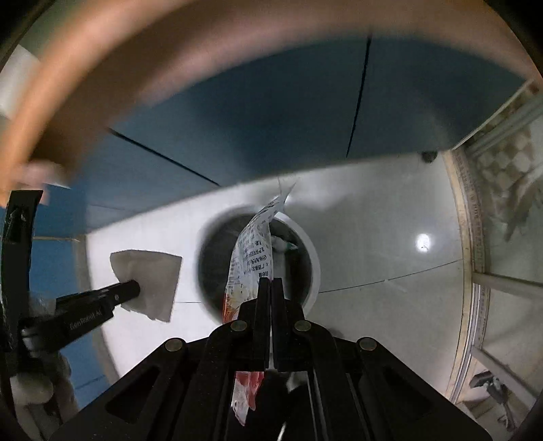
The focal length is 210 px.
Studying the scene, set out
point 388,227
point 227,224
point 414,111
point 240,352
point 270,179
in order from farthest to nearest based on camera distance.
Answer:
point 270,179 → point 388,227 → point 227,224 → point 414,111 → point 240,352

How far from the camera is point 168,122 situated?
0.24 metres

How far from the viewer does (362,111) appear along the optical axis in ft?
0.91

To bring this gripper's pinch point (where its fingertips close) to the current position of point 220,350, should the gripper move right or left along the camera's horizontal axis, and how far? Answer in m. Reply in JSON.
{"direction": "left", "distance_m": 0.019}

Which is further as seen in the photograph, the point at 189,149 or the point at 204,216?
the point at 204,216

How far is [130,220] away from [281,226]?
2.527ft

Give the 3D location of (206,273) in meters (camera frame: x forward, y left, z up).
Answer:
(0.441, 0.142, -0.095)

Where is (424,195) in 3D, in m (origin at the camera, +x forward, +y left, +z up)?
(0.527, -0.491, 0.112)

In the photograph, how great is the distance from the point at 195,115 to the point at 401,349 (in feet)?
2.69

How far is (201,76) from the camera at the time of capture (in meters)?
0.17

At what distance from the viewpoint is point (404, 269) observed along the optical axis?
53.5 centimetres

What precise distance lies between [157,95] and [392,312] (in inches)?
29.38

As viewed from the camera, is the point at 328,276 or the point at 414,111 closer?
the point at 414,111

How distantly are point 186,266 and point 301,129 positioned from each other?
607 mm

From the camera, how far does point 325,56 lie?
159 mm

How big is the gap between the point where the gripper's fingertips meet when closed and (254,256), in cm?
2.6

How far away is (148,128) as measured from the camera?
23.3 centimetres

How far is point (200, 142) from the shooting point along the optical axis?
319 mm

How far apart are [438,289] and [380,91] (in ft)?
2.04

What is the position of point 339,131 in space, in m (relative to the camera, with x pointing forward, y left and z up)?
(0.344, -0.130, 0.186)

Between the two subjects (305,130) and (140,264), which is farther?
(305,130)

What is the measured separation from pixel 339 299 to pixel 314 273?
301 millimetres

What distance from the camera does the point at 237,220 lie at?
0.42 meters

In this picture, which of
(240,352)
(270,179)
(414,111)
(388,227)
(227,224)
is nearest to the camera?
(240,352)

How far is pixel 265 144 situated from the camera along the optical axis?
0.37 metres

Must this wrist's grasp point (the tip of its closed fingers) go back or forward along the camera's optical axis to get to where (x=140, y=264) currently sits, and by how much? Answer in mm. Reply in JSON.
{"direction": "forward", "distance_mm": 66}

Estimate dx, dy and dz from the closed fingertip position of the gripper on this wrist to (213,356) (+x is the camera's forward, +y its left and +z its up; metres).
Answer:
(-0.070, 0.020, -0.006)
